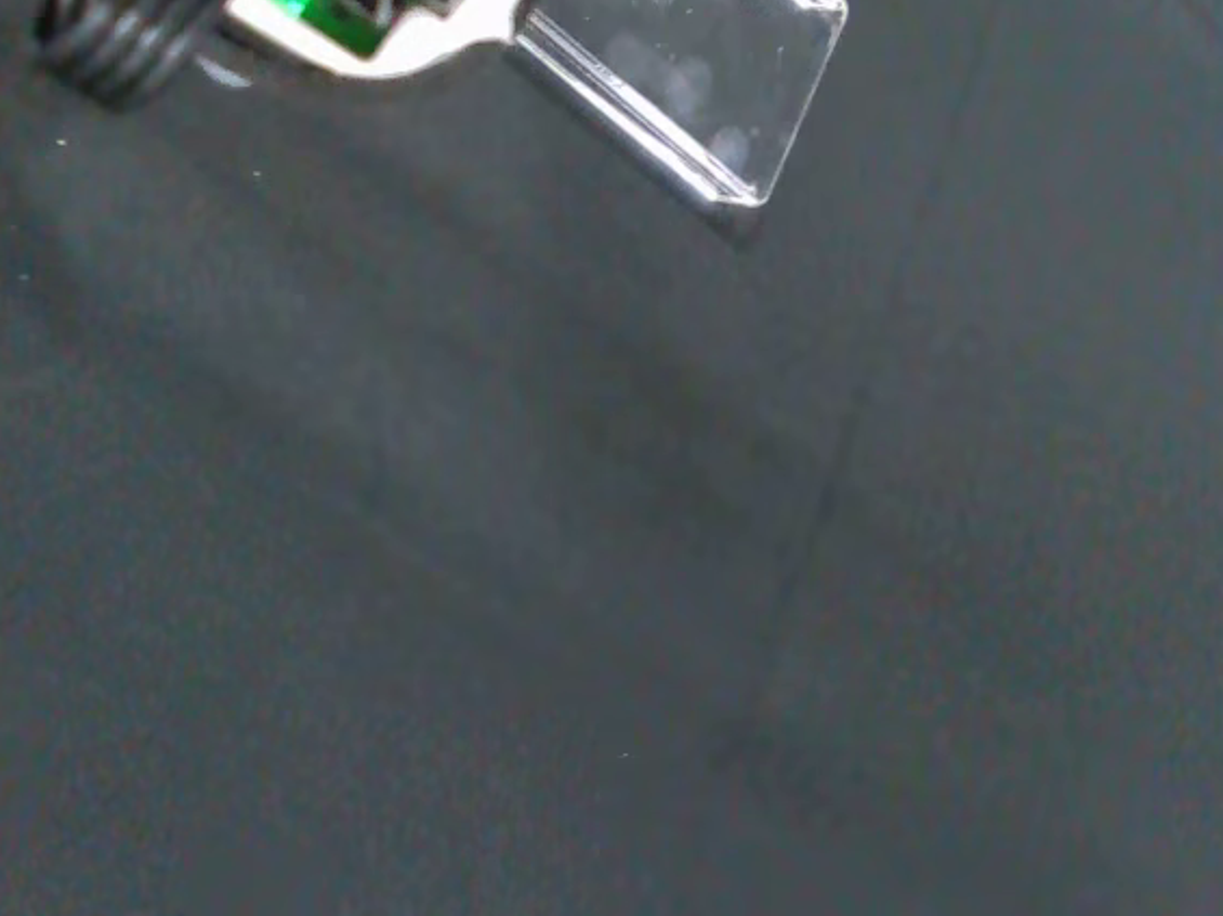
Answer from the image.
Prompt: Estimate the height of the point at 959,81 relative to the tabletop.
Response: Approx. 0.0 centimetres.

